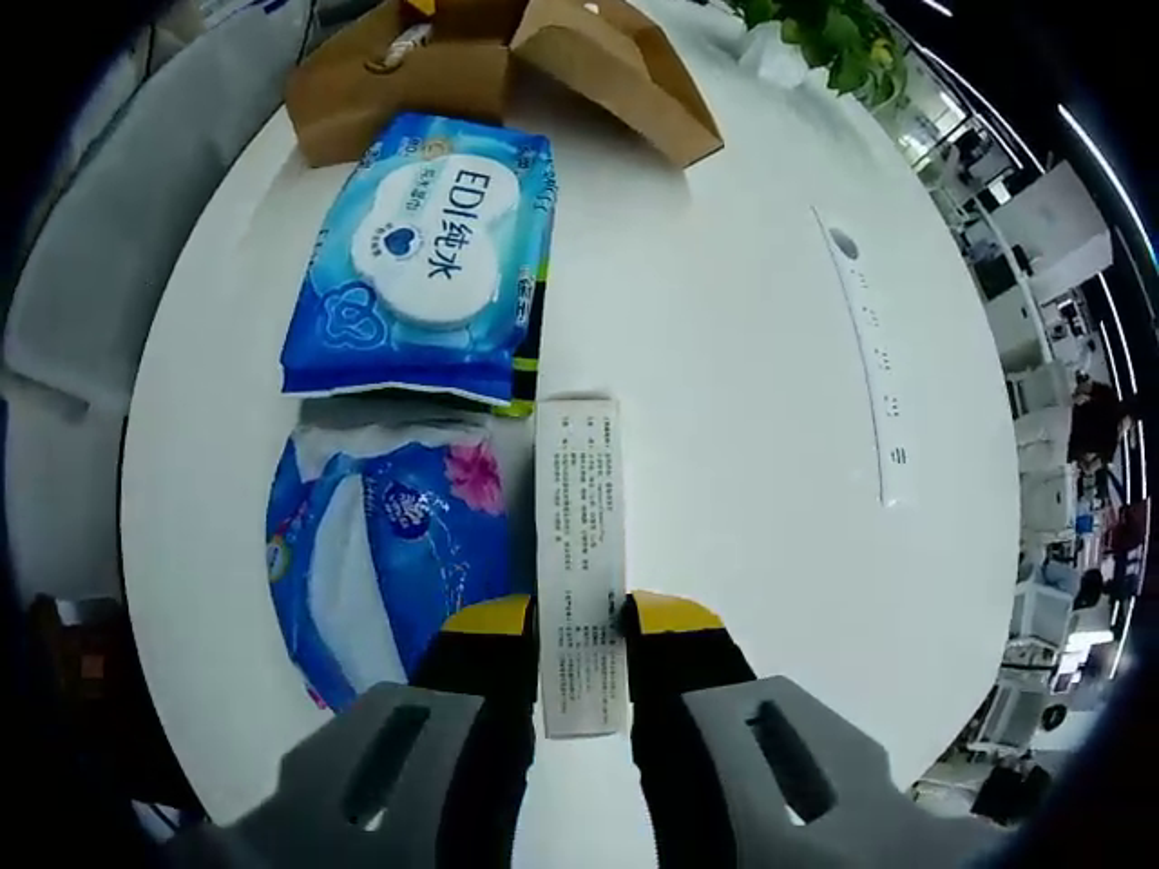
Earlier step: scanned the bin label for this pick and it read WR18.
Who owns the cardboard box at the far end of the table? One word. Unknown
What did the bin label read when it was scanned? It read WR18
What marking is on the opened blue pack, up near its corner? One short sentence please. There's a pink flower printed on it.
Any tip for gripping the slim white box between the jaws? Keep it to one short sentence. Close gently on its long sides so the thin box doesn't get crushed.
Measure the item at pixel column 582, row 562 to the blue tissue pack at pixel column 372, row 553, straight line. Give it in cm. Around 6.8 cm.
